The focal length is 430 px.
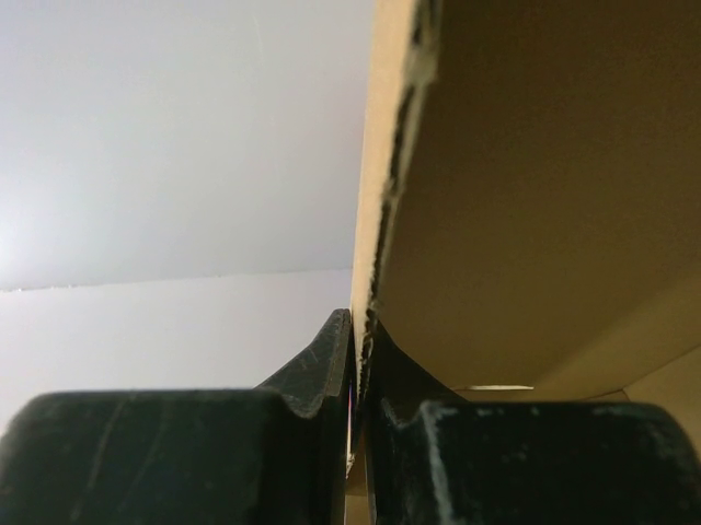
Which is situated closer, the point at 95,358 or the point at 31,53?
the point at 31,53

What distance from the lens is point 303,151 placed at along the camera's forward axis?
0.652m

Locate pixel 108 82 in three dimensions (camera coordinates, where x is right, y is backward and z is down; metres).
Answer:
(-0.304, -0.517, -0.227)

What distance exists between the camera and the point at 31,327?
0.818 metres

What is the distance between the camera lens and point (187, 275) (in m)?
0.890

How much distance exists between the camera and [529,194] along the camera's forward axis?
0.133m

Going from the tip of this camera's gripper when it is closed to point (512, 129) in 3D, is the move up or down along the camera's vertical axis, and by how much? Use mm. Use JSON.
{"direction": "up", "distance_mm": 55}

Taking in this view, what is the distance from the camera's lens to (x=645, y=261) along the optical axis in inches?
6.60

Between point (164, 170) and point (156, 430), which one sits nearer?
point (156, 430)

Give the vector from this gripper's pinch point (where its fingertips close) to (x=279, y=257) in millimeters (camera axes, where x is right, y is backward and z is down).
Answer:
(-160, -731, -42)

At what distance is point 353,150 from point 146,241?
0.419 metres

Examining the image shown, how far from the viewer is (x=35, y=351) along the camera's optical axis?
79.5cm

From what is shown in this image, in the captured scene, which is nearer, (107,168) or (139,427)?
(139,427)

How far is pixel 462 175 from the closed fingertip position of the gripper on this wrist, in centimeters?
6.0

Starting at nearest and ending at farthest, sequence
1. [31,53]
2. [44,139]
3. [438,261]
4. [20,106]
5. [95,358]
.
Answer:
1. [438,261]
2. [31,53]
3. [20,106]
4. [44,139]
5. [95,358]

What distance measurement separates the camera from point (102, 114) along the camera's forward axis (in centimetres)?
55.3

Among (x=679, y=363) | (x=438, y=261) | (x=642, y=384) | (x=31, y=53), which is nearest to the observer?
(x=438, y=261)

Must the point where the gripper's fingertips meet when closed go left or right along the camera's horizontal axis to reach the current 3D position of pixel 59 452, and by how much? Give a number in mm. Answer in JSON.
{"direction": "left", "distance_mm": 20}

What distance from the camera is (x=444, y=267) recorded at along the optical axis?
162 mm

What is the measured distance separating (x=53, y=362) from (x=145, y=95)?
0.553m

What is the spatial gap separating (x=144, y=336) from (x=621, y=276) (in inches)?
33.48

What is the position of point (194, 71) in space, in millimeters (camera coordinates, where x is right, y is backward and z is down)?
(-201, -520, -241)

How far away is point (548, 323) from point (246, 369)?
0.704 m

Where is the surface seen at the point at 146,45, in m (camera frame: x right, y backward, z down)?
(-0.242, -0.485, -0.255)

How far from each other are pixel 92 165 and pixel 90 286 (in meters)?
0.358

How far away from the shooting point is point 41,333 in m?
0.815

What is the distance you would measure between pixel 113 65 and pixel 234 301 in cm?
49.8
